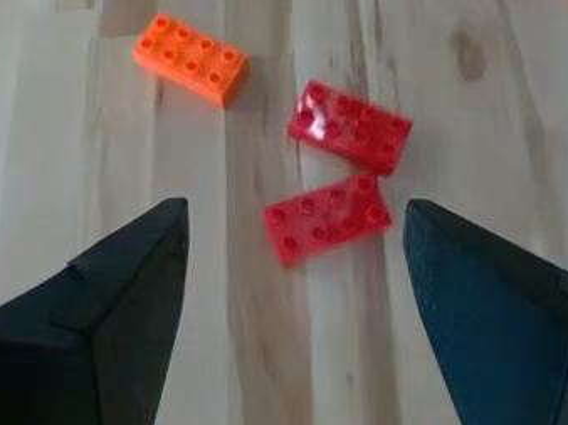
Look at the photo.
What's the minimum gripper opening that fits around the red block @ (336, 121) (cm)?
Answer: It measures about 3.2 cm.
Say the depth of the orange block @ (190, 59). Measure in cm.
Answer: It's about 32.5 cm away.
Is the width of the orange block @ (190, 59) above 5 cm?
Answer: no
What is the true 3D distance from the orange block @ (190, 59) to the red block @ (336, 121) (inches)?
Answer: About 3.7 in, straight-line.
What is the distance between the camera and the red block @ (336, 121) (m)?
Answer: Estimated at 0.306 m.
